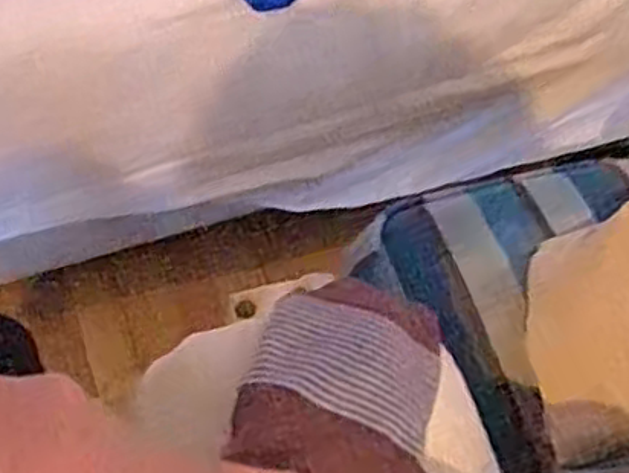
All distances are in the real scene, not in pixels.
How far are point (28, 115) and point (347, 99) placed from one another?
14.59 inches

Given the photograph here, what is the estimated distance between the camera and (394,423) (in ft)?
1.63

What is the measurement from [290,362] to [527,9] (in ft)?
2.21

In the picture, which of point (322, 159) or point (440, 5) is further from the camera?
point (322, 159)

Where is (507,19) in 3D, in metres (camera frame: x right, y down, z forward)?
(0.218, -0.248, 1.031)

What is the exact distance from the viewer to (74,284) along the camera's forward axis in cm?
117.4

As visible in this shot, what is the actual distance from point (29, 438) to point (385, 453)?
189mm

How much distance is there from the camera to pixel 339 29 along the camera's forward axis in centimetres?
94.8

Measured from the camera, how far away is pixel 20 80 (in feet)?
2.70

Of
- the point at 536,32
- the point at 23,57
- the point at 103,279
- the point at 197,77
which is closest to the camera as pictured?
the point at 23,57

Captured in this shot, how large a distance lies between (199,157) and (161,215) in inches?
4.43

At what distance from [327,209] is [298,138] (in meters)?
0.17

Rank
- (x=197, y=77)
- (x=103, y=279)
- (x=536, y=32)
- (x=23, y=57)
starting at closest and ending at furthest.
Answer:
(x=23, y=57) → (x=197, y=77) → (x=536, y=32) → (x=103, y=279)

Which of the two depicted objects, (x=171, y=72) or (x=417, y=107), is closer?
(x=171, y=72)

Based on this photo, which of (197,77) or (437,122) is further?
(437,122)

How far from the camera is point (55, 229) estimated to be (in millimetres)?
1025

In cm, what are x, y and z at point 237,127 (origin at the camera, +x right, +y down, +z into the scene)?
(-8.7, -12.3, 100.0)

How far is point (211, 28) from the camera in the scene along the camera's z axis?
0.87 metres

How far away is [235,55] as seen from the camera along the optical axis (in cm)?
90.5

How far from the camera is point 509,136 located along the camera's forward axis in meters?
1.24

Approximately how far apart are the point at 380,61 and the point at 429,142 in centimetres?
20.2

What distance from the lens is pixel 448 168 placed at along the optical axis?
4.092 feet

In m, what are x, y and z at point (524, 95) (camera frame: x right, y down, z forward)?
(0.262, -0.180, 1.153)
